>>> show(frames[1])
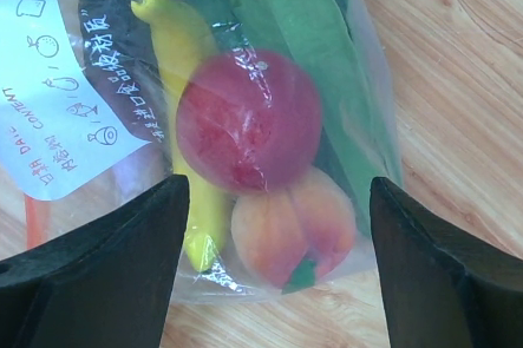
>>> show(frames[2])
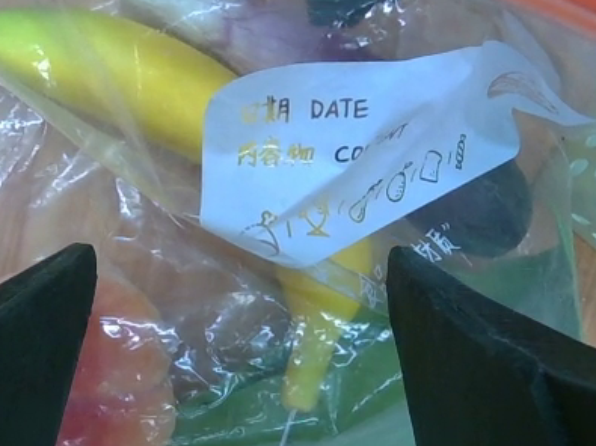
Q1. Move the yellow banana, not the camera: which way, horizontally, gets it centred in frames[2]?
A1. Right

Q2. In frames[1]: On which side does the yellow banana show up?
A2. Left

